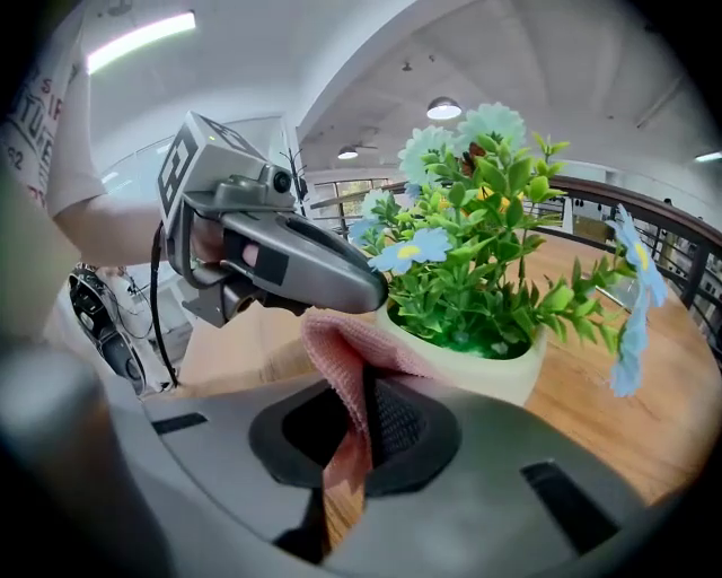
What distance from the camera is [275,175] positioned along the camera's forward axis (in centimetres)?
11.0

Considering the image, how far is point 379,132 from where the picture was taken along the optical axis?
13.606 feet

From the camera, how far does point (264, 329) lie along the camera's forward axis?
10.26 inches

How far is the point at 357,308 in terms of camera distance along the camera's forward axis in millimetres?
114

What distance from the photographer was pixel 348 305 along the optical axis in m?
0.113

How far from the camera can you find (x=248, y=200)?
0.095 metres
